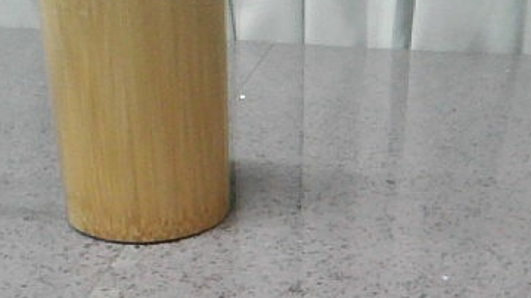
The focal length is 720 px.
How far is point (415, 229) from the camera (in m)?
0.366
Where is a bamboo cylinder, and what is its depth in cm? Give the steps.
Location: (132, 3)
Endpoints: (51, 87), (226, 82)
Apparent size = sqrt((226 - 51)^2 + (87 - 82)^2) = 175 px
Real size ≈ 7.6 cm
Distance from the camera = focal length * real size / apparent size = 720 * 7.6 / 175 = 31.3 cm
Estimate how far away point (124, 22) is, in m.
0.296
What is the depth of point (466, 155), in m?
0.467
